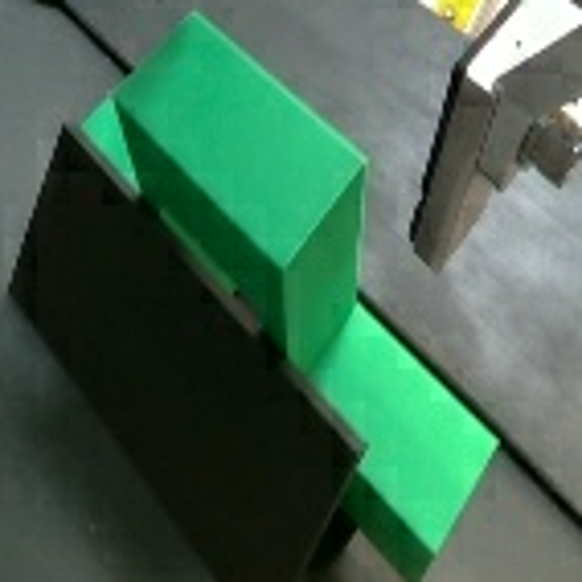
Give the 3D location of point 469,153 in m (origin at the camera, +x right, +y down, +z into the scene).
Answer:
(0.030, -0.017, 0.108)

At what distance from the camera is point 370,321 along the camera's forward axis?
0.641 feet

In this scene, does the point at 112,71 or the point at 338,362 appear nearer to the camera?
the point at 338,362

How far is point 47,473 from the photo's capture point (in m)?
0.168

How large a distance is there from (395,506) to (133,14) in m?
0.414

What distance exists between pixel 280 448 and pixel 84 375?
69 millimetres

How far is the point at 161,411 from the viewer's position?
0.184m

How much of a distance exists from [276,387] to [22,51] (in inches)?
12.00

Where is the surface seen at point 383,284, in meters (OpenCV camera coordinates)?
(0.057, -0.004, 0.405)

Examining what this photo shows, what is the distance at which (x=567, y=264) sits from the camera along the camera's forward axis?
1.355ft

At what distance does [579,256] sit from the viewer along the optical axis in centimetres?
41.6

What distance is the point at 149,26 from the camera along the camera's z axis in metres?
0.493

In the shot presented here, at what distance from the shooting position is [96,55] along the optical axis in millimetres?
474

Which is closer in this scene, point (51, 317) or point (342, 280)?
point (342, 280)

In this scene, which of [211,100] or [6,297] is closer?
[211,100]

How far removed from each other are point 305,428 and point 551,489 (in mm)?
247

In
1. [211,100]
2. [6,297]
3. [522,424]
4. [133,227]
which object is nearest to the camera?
[211,100]

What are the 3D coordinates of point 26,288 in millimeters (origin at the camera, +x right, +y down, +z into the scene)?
(-87, -1, 207)

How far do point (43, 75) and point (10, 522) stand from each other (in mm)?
277

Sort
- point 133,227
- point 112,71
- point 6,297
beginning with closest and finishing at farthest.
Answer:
point 133,227
point 6,297
point 112,71

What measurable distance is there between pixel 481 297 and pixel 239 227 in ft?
0.943

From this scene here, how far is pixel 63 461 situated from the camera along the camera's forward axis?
17.4 cm

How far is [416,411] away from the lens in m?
0.186
